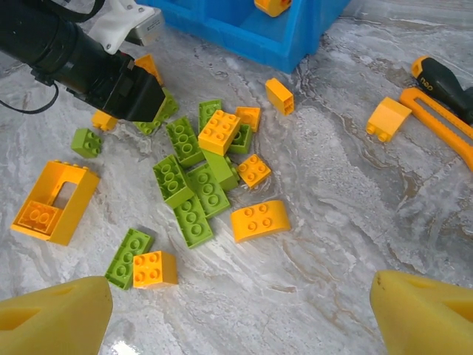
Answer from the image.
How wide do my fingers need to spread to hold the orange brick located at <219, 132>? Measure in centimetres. 3.4 centimetres
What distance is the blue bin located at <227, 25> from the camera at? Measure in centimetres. 38.6 centimetres
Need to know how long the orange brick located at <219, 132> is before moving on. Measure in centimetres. 4.9 centimetres
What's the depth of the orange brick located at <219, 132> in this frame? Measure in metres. 0.327 metres
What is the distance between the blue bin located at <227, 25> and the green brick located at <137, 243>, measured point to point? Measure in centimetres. 30.5 centimetres
